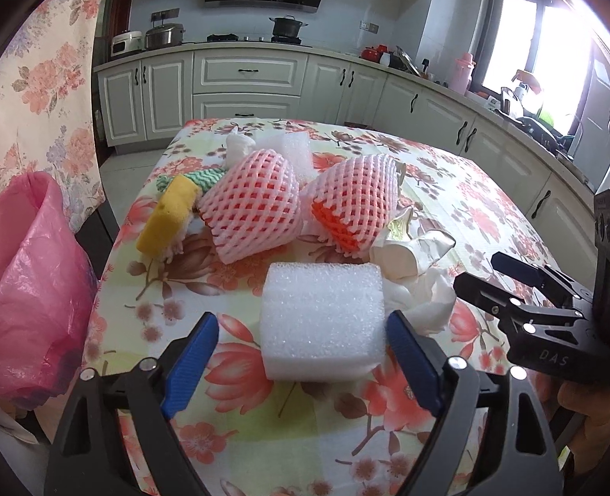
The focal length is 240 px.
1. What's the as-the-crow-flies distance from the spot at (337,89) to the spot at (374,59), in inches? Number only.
16.0
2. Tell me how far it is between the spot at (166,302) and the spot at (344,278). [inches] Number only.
5.3
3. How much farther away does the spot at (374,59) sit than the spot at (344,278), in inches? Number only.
46.9
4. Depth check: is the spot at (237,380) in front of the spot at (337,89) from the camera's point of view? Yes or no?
Yes
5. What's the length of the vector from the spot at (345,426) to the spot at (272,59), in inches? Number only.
66.6
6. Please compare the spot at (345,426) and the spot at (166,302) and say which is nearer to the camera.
spot at (345,426)
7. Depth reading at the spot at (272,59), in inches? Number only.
46.1
